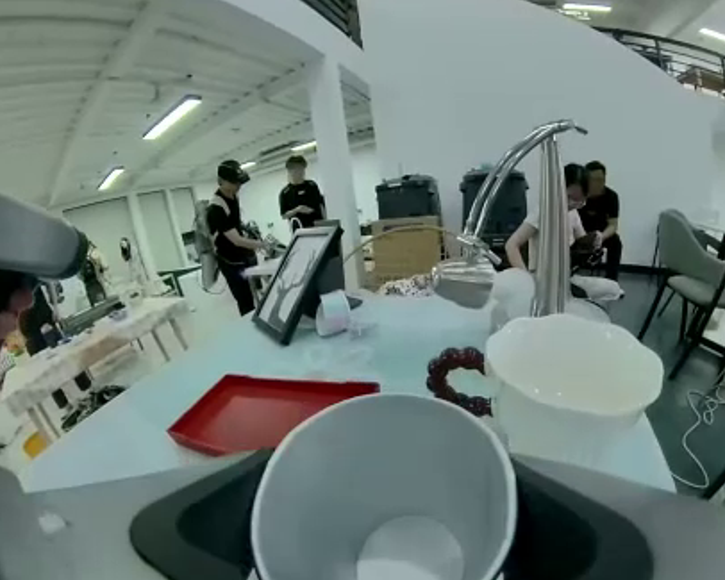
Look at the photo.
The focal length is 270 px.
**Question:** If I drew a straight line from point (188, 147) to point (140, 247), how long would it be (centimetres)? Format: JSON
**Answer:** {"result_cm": 219.2}

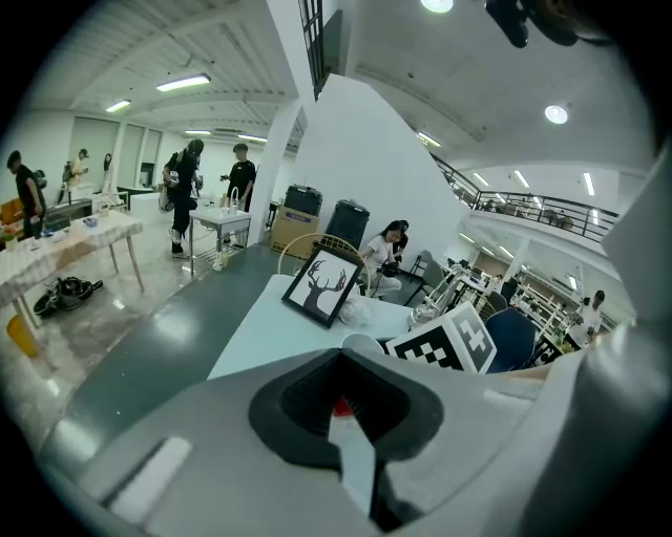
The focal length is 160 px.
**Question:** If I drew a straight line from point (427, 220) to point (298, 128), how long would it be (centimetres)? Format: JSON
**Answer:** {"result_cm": 326.5}

